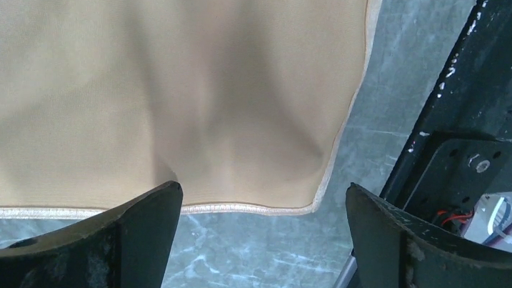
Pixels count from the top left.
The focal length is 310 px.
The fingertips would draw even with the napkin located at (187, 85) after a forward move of 2.7 centimeters.
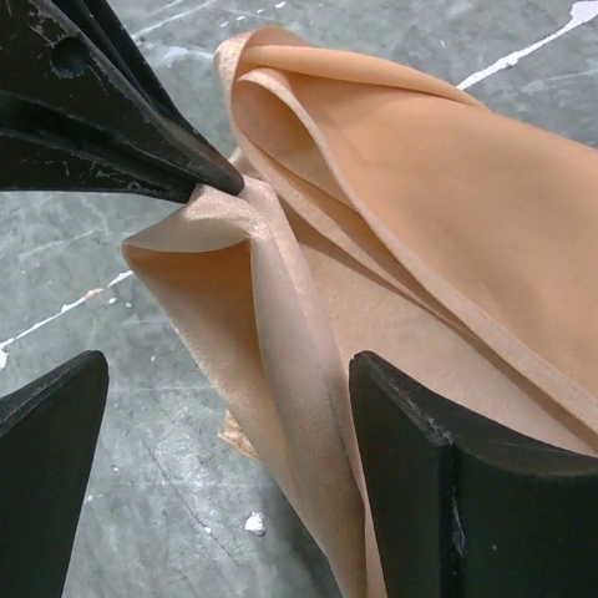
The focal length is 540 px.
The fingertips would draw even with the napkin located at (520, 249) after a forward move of 3.9 centimeters.
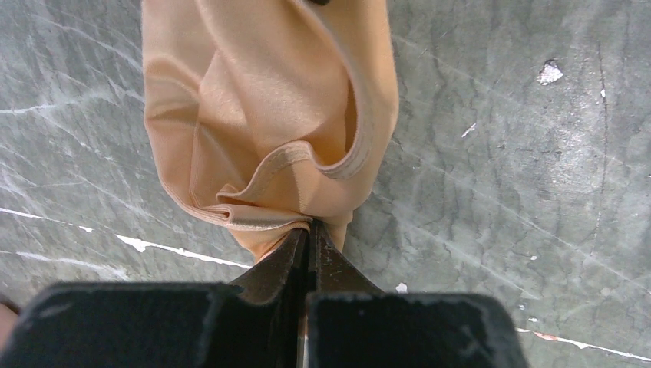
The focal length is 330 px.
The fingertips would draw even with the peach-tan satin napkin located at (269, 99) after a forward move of 1.5 centimeters.
